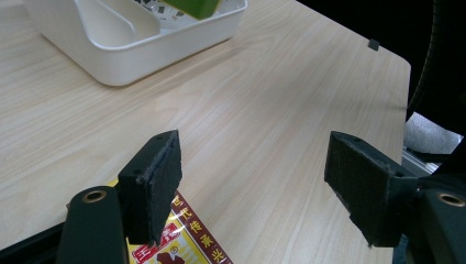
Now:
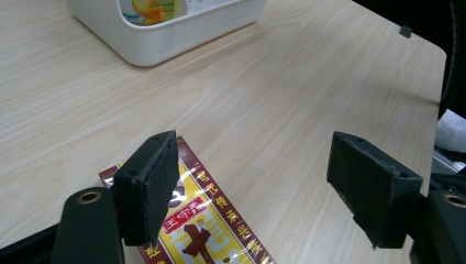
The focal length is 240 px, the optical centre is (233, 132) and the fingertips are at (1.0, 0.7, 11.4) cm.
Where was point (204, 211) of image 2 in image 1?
[178, 238]
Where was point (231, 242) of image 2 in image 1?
out of view
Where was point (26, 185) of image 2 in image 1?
out of view
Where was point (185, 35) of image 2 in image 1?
[159, 53]
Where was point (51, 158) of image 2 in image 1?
[14, 189]
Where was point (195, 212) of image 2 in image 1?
[168, 240]
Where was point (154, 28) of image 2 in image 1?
[126, 47]
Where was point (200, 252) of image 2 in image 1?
out of view
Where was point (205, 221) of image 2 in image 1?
[178, 248]
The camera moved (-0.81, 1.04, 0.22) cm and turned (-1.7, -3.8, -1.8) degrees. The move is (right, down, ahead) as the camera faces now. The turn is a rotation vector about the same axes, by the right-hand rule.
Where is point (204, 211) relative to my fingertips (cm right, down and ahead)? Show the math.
Match in image 1: (178, 238)
Lens distortion: small
With the camera's turn undone = (178, 238) rotated by (1.7, 3.8, 1.8) degrees = (192, 227)
Parallax in y = 227 − 211 = 16 px
Pixels from centre = 227 − 132 = 95 px
Depth = (focal length × move down − pixels from centre × move ahead) ÷ parallax = (240 × 1.04 − 95 × 0.22) ÷ 16 = (249.6 − 20.9) ÷ 16 = 228.7 ÷ 16 = 14.3 cm
Right of the camera = (x − centre x) × depth ÷ focal length = (204 − 233) × 14.3 ÷ 240 = -1.7 cm
Down from the camera = (y − centre y) × depth ÷ focal length = (211 − 132) × 14.3 ÷ 240 = 4.7 cm
Offset = (right, down, depth) − fingertips = (-1.7, 4.7, 14.3) − (1.0, 0.7, 11.4) = (-2.7, 4.0, 2.9) cm
Between the fingers? no
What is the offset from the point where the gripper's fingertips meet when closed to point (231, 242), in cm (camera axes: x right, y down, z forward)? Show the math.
Match in image 1: out of view, so can't triangulate
Depth ≈ 14.0 cm
Right of the camera = (x − centre x) × depth ÷ focal length = (231 − 233) × 14.0 ÷ 240 = -0.1 cm
Down from the camera = (y − centre y) × depth ÷ focal length = (242 − 132) × 14.0 ÷ 240 = 6.4 cm
Offset = (right, down, depth) − fingertips = (-0.1, 6.4, 14.0) − (1.0, 0.7, 11.4) = (-1.1, 5.7, 2.6) cm
Between the fingers? no
